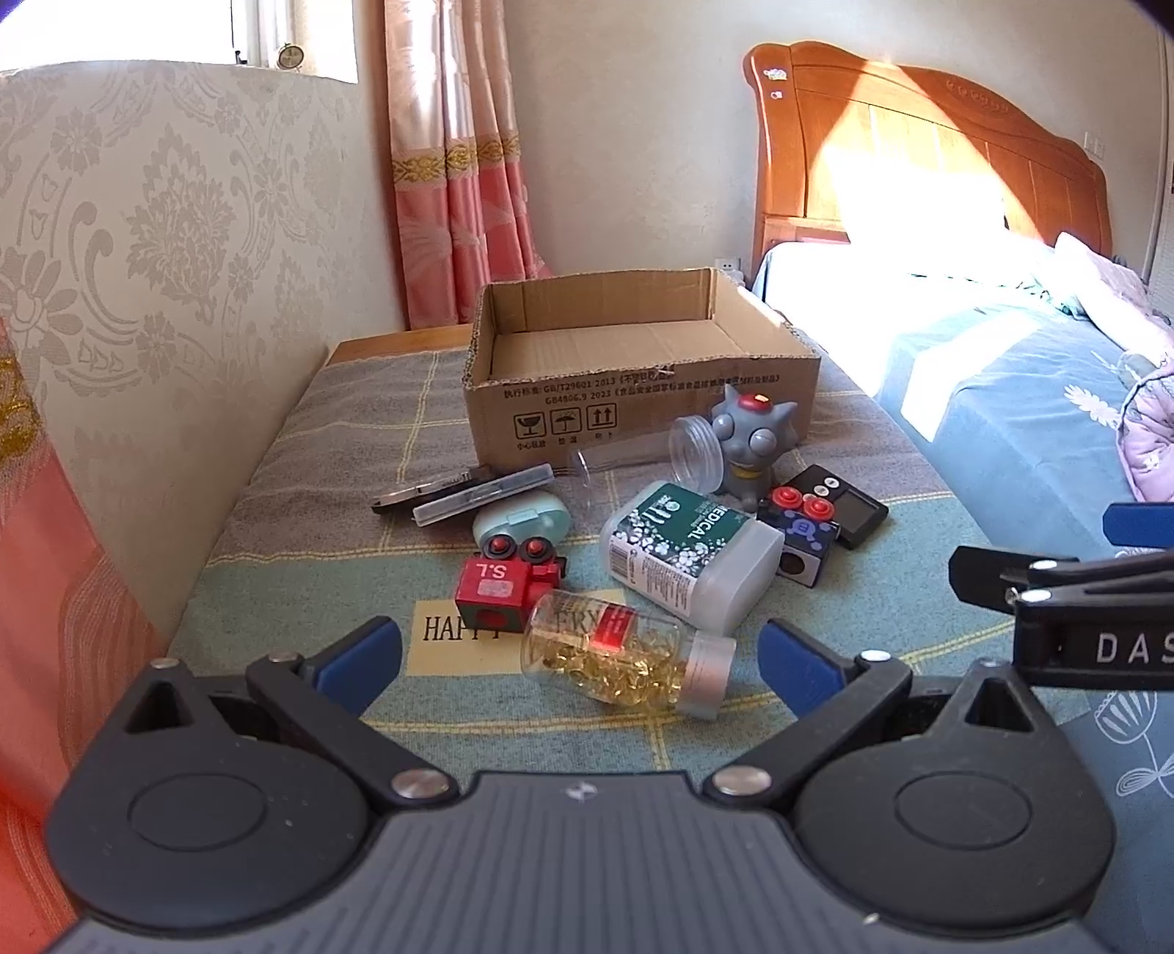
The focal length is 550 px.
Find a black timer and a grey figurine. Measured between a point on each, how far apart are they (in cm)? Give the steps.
Black timer: at (858, 514), depth ≈ 33.8 cm
Grey figurine: at (756, 432), depth ≈ 32.9 cm
Difference in the image plane ≈ 9.5 cm
Depth difference = 33.8 - 32.9 = 0.9 cm
Straight-line distance = √(difference in the image plane² + depth difference²) = √(9.5² + 0.9²) = 9.5 cm
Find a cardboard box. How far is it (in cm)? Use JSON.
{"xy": [637, 376], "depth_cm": 35.6}
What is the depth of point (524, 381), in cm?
34.7
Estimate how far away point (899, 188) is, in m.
1.222
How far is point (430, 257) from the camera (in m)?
0.952
